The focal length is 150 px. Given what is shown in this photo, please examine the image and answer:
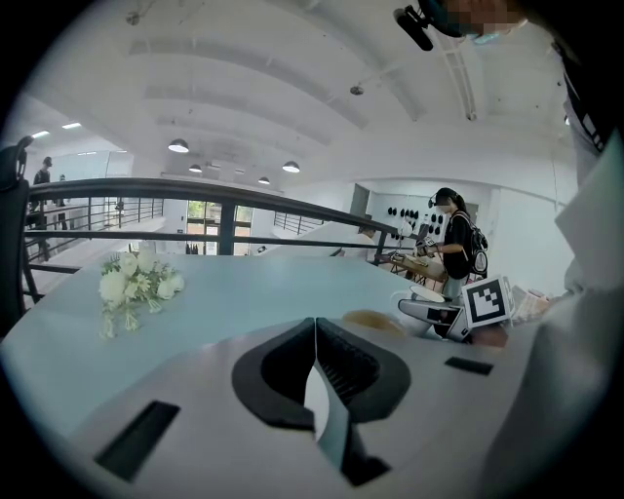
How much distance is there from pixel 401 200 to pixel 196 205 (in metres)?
7.276

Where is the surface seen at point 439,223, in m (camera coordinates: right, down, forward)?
(3.557, -0.726, 3.328)

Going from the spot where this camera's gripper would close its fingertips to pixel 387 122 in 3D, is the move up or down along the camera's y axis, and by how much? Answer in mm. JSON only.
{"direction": "up", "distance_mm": 2992}

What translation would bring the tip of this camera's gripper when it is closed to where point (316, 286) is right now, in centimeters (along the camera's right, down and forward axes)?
(0.5, 5.1, 30.2)

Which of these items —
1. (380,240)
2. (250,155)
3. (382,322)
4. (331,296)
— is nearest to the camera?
(382,322)

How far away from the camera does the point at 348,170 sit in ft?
11.802

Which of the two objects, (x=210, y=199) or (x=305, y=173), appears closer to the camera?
(x=210, y=199)

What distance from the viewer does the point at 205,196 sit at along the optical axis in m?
0.509

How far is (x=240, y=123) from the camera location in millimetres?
2962

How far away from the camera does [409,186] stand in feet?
11.076

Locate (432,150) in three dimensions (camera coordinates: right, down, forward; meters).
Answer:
(2.291, -1.889, 2.008)

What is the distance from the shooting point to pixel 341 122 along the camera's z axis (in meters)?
2.951

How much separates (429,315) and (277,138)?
5.034m

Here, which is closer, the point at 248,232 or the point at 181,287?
the point at 181,287

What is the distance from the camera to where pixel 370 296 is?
1.300ft

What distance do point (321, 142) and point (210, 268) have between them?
481.0cm

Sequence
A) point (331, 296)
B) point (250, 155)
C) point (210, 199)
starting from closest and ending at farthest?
1. point (331, 296)
2. point (210, 199)
3. point (250, 155)

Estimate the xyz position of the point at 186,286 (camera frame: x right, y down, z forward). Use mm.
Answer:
(-279, 82, 265)

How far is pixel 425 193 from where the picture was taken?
3.398 metres

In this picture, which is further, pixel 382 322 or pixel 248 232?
pixel 248 232

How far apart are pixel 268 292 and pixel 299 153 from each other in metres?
5.286

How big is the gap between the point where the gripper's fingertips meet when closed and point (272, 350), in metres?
0.054

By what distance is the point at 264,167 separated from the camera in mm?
5156

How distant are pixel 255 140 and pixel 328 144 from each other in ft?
7.256

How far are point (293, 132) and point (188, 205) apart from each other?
463.4 cm

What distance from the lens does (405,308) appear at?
0.760 feet

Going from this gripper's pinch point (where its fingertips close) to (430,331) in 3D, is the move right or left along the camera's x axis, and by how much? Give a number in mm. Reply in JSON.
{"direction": "right", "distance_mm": 249}
